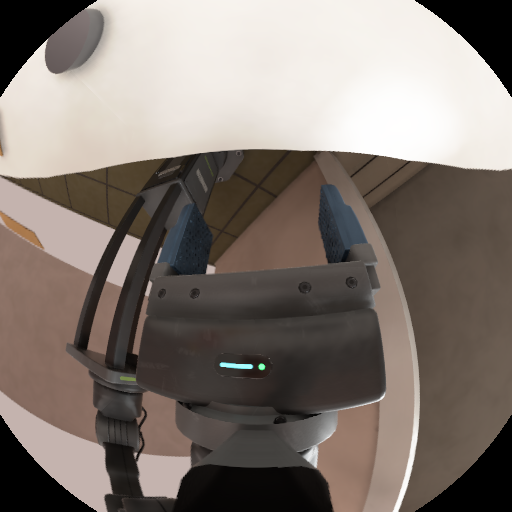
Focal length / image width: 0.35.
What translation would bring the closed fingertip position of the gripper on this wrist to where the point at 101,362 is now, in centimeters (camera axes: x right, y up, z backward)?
(-24.8, -20.0, -4.9)

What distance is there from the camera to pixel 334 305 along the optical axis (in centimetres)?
5.6

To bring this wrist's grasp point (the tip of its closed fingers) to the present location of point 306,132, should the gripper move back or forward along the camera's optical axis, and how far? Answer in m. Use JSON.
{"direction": "back", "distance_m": 0.046}

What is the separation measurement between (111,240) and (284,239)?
657 mm

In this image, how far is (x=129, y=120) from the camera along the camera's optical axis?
0.221ft

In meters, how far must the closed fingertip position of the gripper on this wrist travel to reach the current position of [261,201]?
0.947

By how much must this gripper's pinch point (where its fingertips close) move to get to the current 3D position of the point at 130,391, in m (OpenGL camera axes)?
(-0.219, -0.265, -0.069)

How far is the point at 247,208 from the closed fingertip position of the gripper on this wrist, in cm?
98.6

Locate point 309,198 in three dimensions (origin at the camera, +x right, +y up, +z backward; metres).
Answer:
(0.229, 0.247, -0.729)

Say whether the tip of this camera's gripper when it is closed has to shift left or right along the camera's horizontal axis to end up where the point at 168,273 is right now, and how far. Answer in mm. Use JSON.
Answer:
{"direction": "left", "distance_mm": 50}

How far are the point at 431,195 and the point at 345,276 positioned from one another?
3.681 feet

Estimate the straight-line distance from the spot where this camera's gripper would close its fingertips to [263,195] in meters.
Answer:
0.920

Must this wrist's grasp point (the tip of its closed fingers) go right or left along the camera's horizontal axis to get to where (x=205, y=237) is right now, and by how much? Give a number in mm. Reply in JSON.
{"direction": "left", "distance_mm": 41}

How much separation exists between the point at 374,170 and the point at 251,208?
0.763 meters

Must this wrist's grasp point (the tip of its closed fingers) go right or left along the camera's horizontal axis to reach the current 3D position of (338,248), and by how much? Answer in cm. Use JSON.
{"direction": "right", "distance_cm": 3.9}

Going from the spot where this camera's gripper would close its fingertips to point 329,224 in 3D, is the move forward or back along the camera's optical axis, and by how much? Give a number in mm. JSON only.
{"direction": "back", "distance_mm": 31}

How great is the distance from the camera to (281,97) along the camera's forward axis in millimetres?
66

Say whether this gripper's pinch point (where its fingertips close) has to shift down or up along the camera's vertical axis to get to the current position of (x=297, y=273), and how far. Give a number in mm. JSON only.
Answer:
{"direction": "down", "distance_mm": 38}

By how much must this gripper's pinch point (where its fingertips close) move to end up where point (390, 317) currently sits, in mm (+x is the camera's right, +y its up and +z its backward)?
(285, -163, -171)

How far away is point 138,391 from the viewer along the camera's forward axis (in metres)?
0.211
